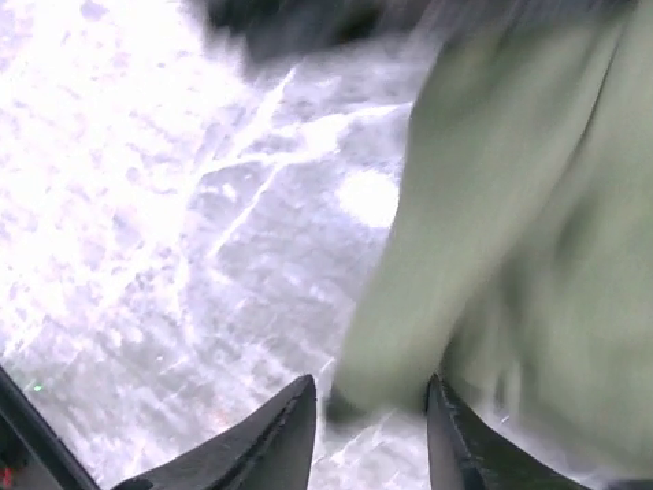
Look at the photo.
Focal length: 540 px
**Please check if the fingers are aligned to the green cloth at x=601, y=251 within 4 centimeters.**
no

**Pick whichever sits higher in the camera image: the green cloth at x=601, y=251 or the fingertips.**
the green cloth at x=601, y=251

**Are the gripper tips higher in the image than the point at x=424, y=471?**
yes

